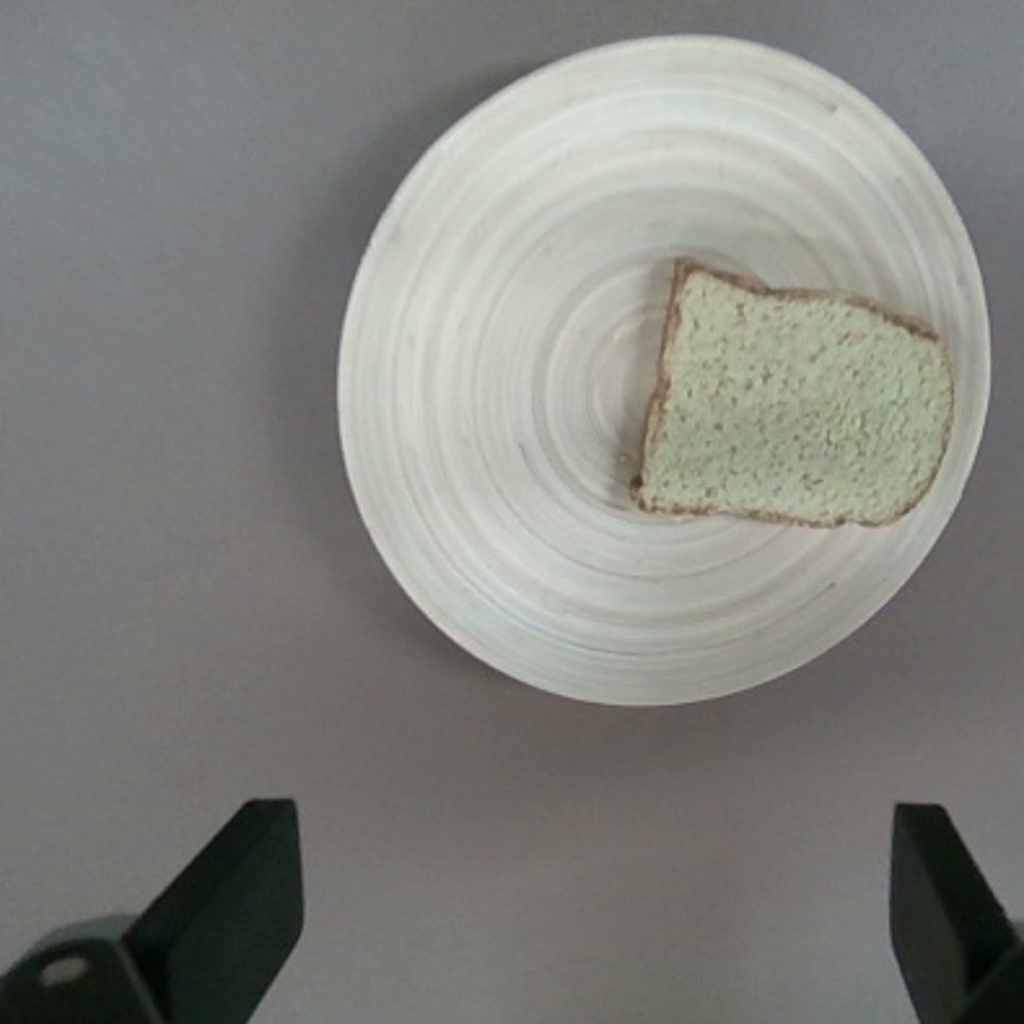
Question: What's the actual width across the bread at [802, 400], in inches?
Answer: 5.5 in

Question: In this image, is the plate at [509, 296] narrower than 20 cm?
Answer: No

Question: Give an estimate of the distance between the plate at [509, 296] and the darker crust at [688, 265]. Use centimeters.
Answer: 8.1 cm

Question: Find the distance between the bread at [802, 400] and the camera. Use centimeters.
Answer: 47.1 cm

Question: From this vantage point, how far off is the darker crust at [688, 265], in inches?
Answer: 17.7 in

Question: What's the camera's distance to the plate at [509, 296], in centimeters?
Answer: 44.1 cm

